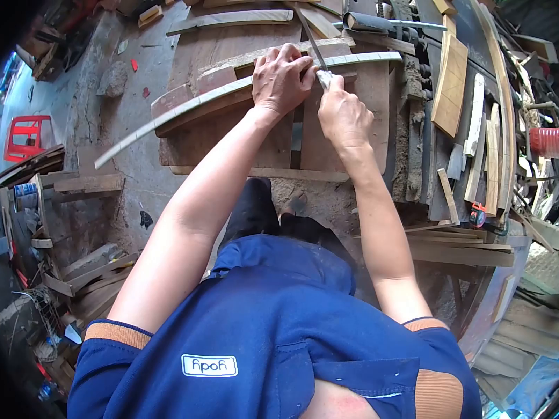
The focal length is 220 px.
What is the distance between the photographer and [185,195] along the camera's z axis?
21.7 cm

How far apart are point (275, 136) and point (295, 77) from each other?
0.125 m

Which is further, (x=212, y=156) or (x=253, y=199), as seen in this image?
(x=253, y=199)

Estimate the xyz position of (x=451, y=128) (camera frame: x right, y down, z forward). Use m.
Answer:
(0.422, -0.207, 0.381)

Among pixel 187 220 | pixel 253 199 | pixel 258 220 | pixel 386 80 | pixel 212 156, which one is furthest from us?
pixel 253 199

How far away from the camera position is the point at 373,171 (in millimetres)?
271

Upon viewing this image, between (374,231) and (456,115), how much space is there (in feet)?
1.443

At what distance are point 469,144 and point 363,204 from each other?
0.454 metres

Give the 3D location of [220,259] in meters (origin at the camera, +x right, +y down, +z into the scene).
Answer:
(-0.115, 0.096, 0.399)

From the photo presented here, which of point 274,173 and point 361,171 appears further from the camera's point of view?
point 274,173

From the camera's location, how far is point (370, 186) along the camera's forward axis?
0.270m

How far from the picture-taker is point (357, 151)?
271mm

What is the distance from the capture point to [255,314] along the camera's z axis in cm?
15.1

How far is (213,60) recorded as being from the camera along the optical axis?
35.4 centimetres

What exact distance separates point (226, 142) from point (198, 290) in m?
0.183

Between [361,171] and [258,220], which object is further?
[258,220]

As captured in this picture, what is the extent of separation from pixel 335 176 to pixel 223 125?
0.240 m

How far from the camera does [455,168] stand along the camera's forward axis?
0.408 meters

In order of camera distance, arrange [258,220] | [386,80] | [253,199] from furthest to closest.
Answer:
[253,199] > [258,220] > [386,80]

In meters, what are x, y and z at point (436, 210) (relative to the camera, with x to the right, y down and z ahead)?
(0.406, 0.001, 0.452)

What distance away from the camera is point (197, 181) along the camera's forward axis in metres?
0.228

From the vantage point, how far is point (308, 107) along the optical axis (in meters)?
0.371

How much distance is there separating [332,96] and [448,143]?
1.275ft
